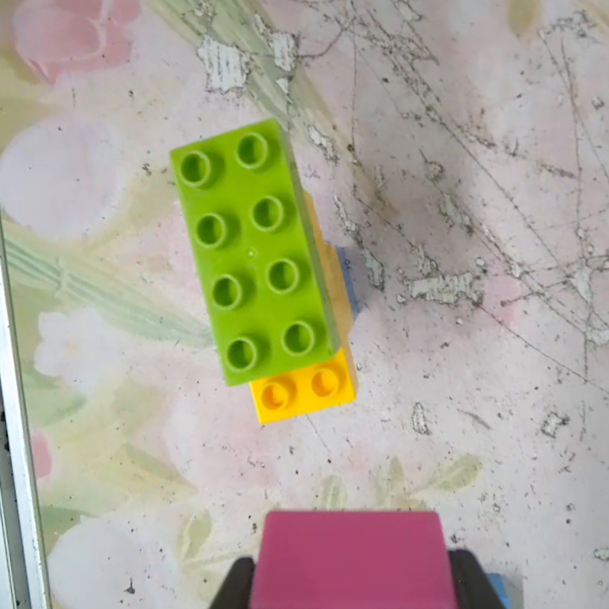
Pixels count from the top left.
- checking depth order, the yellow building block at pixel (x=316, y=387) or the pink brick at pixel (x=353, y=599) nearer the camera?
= pink brick
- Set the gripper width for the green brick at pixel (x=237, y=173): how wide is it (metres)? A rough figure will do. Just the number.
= 0.03
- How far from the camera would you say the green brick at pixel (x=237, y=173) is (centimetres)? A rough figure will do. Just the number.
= 15
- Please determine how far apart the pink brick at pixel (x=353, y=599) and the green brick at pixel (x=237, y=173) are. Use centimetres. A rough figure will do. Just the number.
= 10
